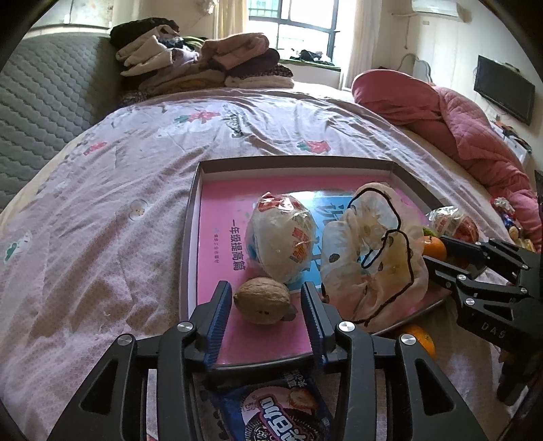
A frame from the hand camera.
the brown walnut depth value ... 12cm
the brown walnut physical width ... 3cm
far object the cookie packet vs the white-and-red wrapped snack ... the white-and-red wrapped snack
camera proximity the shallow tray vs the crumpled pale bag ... the crumpled pale bag
